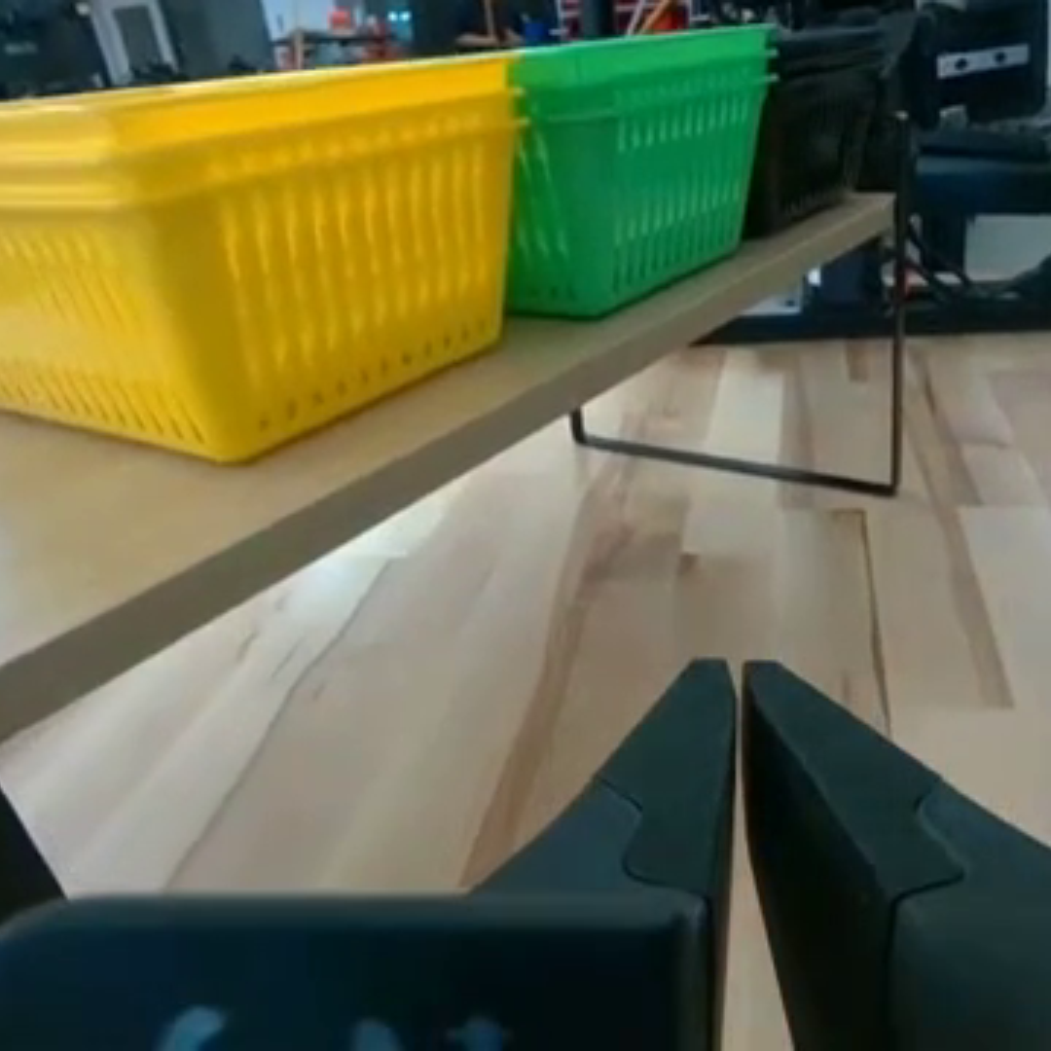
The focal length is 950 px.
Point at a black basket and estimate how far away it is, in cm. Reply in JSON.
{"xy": [827, 68], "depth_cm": 38.5}
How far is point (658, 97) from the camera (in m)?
0.286
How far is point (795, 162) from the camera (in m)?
0.386
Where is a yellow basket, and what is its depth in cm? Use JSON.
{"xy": [179, 264], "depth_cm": 19.0}
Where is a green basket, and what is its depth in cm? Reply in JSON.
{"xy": [632, 170], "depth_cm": 28.5}
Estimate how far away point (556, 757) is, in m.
0.298
